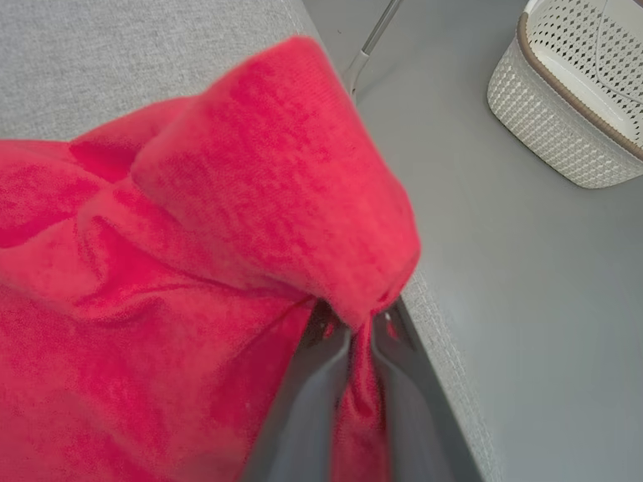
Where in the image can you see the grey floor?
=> (563, 325)
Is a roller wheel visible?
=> No.
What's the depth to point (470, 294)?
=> Approximately 64.6 centimetres.
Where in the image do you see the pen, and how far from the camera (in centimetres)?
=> I can't find the pen in this picture.
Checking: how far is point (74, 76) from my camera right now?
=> Approximately 20.8 centimetres.
